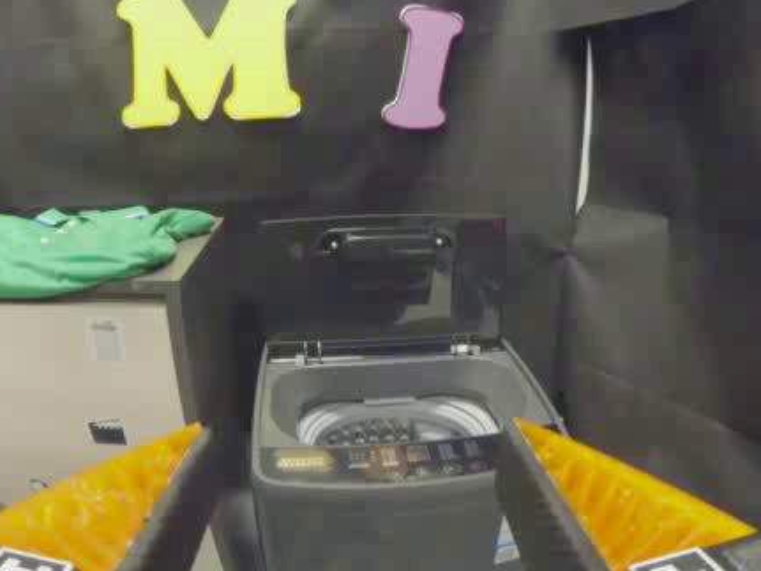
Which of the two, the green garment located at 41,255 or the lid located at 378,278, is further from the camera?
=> The lid
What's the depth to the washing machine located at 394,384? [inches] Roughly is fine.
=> Roughly 32 inches
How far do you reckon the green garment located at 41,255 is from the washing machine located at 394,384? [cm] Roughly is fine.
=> Roughly 53 centimetres
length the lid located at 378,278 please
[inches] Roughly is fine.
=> Roughly 15 inches
